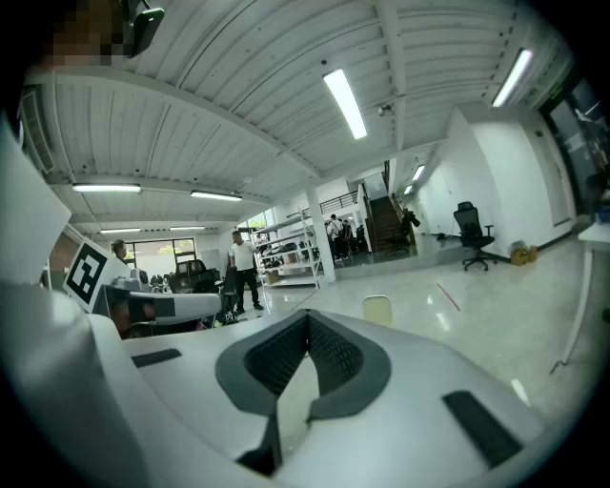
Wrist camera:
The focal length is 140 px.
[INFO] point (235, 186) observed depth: 3.156 m
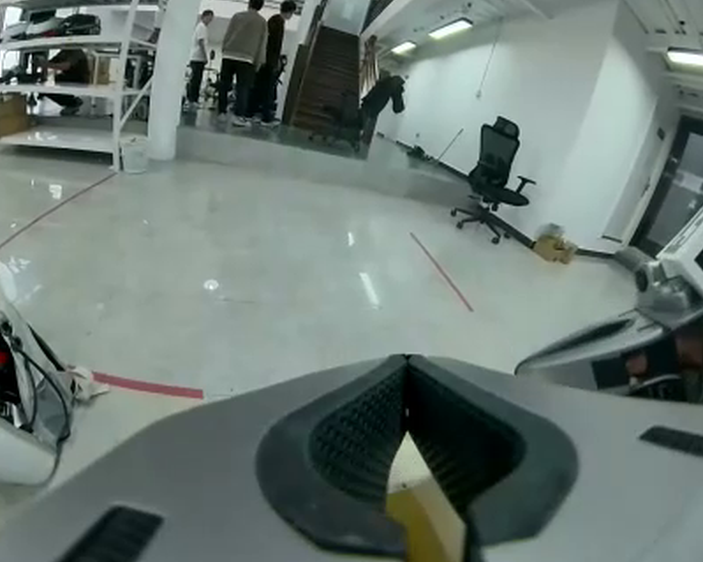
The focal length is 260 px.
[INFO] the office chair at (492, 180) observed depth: 2.272 m
